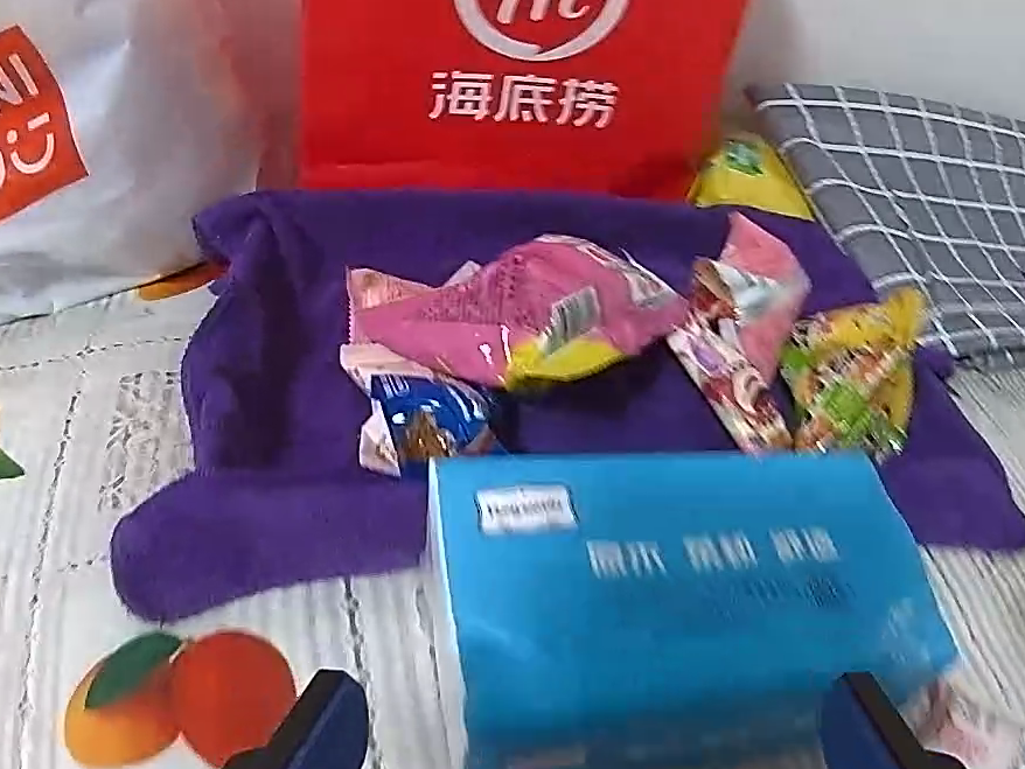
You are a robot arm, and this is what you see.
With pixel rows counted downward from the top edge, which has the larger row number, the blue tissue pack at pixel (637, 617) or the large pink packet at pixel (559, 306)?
the blue tissue pack
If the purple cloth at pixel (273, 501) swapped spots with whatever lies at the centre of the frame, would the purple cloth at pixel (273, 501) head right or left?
right
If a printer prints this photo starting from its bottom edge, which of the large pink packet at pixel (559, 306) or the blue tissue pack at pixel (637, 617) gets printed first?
the blue tissue pack
